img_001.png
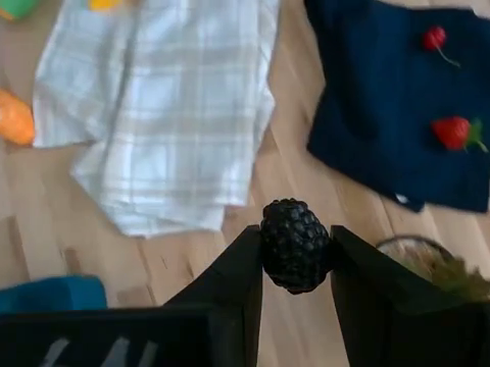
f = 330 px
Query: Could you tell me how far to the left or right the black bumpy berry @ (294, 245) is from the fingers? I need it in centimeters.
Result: 0.3 to the left
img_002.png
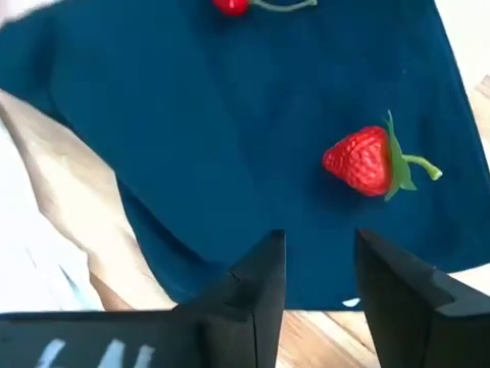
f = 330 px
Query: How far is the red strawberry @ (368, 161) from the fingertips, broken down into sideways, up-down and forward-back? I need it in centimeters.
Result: 2.4 to the right / 1.2 up / 4.7 forward
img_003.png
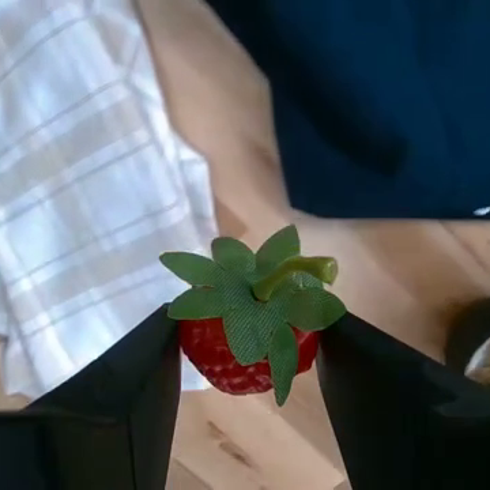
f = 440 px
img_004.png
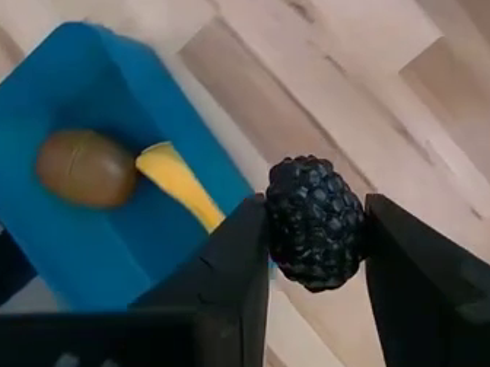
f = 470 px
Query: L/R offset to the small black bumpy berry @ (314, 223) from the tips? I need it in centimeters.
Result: 0.3 to the left
